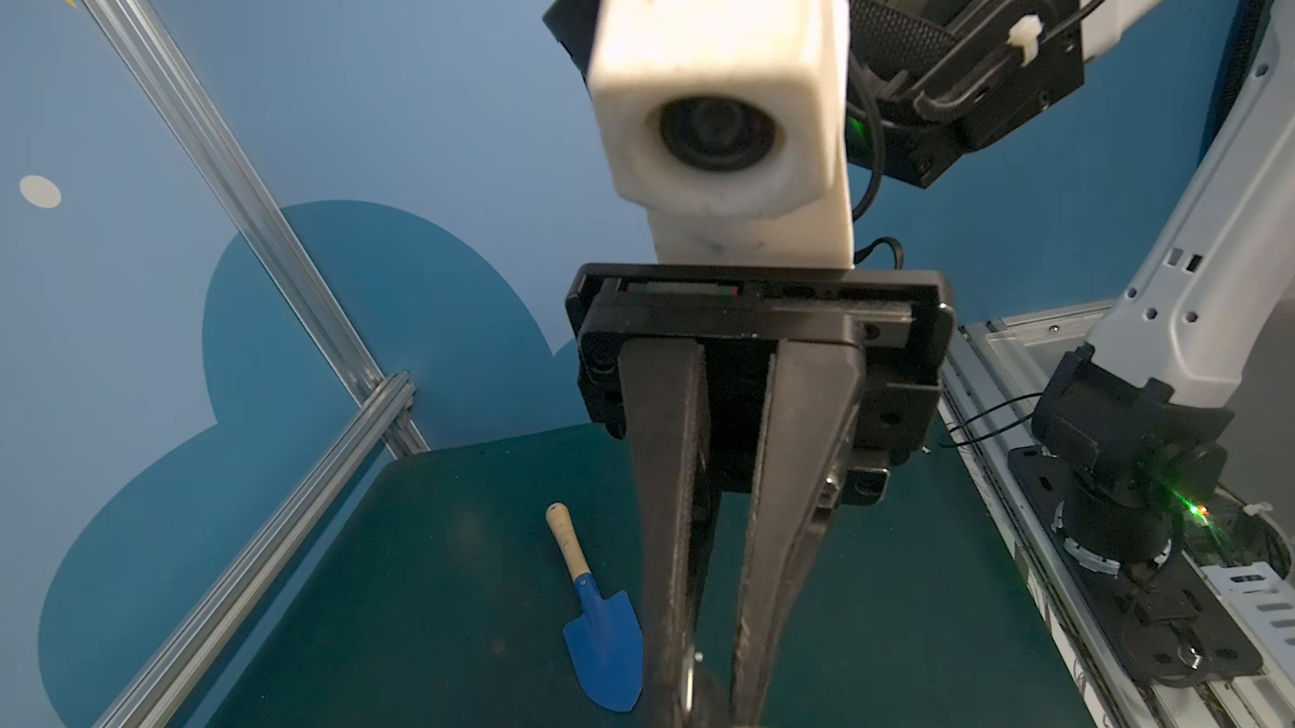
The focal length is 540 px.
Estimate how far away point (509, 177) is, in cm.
59.3
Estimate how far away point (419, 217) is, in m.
0.622
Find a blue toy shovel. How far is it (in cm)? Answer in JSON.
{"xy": [602, 636], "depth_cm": 44.4}
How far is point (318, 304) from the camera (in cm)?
66.0
